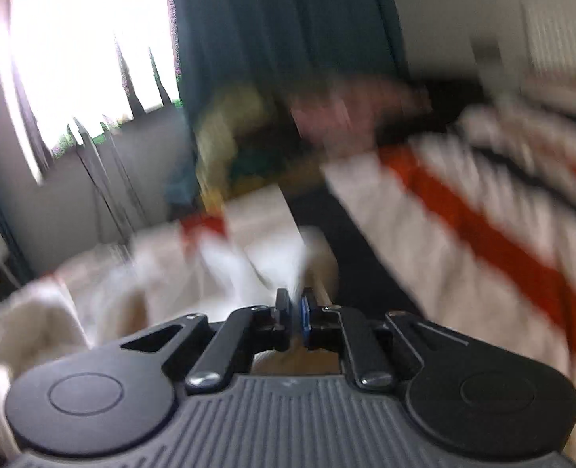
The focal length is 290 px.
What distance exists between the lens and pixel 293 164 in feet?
3.947

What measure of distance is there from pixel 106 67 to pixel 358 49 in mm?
1536

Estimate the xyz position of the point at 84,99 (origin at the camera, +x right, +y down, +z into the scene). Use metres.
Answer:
(-1.280, -0.832, 1.383)

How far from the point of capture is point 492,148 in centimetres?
49.8

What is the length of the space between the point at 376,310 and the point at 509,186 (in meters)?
0.352

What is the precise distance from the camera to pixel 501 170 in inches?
17.67

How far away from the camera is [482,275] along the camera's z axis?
0.996 ft

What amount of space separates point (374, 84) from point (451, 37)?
0.579 metres

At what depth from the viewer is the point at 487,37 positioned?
91.2 cm

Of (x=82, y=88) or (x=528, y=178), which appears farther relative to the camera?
(x=82, y=88)

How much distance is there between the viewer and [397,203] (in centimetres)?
46.9

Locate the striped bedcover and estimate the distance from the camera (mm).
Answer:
(466,223), 386 mm

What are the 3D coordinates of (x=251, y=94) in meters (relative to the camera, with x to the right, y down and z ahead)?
(-0.180, -0.682, 1.330)

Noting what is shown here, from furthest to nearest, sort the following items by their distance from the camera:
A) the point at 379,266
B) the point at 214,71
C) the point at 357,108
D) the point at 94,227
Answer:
the point at 94,227
the point at 214,71
the point at 357,108
the point at 379,266

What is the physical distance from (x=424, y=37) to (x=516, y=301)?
67.28 inches

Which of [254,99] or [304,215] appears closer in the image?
[304,215]

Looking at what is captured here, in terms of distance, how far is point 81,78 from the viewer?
1.317 m

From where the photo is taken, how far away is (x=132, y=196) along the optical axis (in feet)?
5.004
